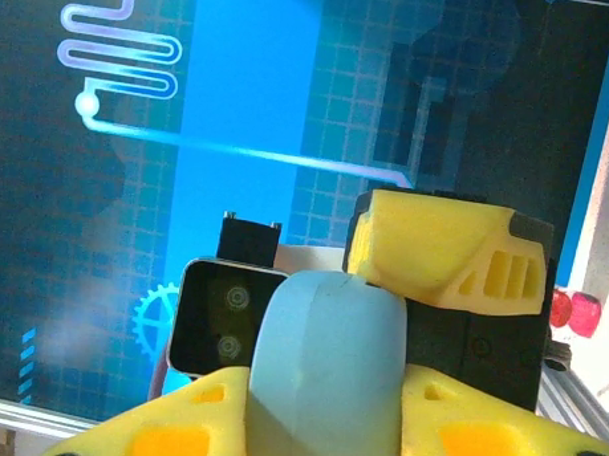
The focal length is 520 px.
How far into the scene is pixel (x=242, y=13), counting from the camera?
Roughly 77cm from the viewpoint.
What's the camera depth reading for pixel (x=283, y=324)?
9cm or so.
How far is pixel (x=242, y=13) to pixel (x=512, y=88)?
approx 42cm
